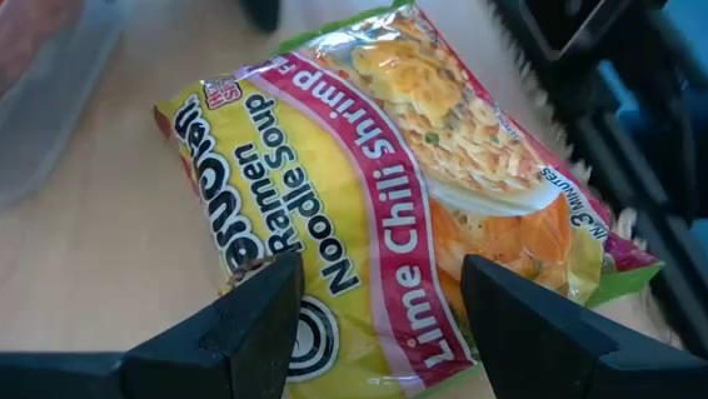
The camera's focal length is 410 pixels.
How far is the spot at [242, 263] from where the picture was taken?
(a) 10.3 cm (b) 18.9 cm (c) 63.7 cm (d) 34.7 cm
a
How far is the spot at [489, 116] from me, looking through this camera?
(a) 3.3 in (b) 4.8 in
b
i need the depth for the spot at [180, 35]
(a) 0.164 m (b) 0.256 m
a
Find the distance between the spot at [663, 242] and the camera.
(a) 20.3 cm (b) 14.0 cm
b
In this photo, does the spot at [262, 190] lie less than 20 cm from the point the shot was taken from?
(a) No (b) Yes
b
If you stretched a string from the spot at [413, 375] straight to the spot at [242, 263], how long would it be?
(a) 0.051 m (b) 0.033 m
a
